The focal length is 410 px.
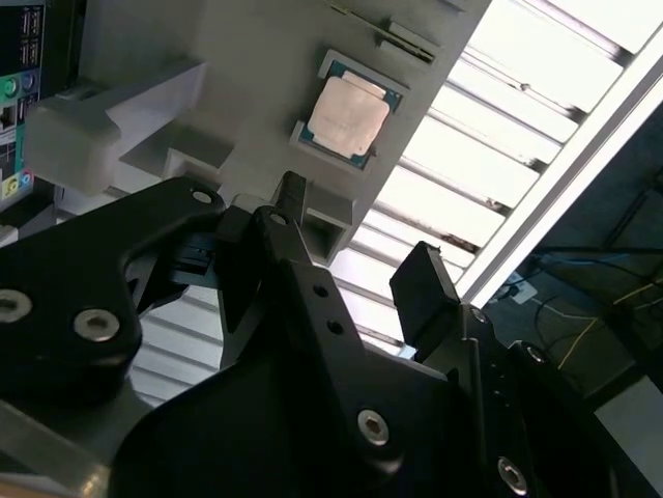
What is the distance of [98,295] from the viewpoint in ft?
0.216

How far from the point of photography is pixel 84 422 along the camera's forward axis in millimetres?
56

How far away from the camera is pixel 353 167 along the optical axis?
0.921 feet

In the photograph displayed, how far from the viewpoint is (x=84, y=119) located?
0.148m

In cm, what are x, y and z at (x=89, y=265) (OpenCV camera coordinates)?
(-4.2, 0.3, 7.0)

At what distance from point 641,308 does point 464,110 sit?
4.856 ft

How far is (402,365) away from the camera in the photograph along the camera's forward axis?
8.8 cm

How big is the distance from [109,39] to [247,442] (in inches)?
11.10

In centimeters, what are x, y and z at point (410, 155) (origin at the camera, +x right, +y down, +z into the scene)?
(5.8, -6.6, 29.3)

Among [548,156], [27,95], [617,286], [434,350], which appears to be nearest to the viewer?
[434,350]

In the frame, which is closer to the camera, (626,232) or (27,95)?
(27,95)

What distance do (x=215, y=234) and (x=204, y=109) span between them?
0.672 ft

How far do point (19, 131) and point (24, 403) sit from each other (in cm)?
27.5

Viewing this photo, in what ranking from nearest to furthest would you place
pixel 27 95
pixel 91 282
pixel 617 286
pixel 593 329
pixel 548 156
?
pixel 91 282 → pixel 27 95 → pixel 548 156 → pixel 617 286 → pixel 593 329

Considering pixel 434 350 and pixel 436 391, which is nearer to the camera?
pixel 436 391

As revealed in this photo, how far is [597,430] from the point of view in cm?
9.1

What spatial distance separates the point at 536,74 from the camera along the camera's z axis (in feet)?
0.860

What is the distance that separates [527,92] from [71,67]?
11.68 inches

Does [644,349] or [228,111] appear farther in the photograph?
[644,349]

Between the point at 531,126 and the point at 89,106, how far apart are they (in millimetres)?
264

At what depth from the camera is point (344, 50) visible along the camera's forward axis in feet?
0.828

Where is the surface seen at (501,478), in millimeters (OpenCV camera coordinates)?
(27, 37, 64)

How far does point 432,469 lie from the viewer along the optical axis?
0.222 feet
